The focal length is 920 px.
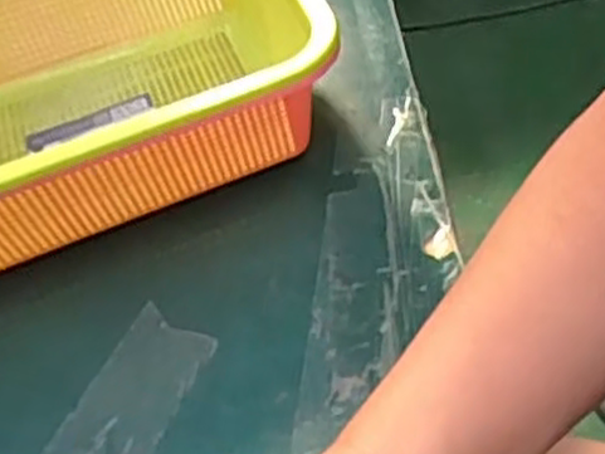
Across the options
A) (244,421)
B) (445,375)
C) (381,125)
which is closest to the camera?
(445,375)

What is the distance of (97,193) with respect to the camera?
45.7 centimetres

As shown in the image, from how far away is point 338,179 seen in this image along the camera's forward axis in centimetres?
46.7

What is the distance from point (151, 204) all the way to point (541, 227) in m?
0.21

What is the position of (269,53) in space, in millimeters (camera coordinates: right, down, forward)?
(-18, -102, 541)

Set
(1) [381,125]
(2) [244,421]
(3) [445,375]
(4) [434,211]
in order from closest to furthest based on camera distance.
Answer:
(3) [445,375] < (2) [244,421] < (4) [434,211] < (1) [381,125]

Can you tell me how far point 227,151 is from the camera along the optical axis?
457mm

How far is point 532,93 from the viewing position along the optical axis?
1468 millimetres

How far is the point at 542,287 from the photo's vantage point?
32.6 cm

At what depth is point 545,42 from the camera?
1.38 meters

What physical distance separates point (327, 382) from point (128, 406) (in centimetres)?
8.3

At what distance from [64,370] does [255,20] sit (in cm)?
22.8

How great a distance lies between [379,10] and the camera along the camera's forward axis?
0.55 metres

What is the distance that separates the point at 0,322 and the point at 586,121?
27.8cm

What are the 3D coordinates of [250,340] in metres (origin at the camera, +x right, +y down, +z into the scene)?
(-0.021, 0.049, 0.417)

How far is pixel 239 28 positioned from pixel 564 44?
0.96m

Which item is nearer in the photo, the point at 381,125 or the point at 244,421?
the point at 244,421

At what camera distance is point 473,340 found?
321mm

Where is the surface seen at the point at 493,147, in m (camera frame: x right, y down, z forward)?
(0.330, -0.136, 1.547)

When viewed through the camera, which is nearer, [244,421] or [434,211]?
[244,421]

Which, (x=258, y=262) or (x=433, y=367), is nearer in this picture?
(x=433, y=367)

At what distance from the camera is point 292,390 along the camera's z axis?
393 millimetres

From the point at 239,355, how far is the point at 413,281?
8.2cm
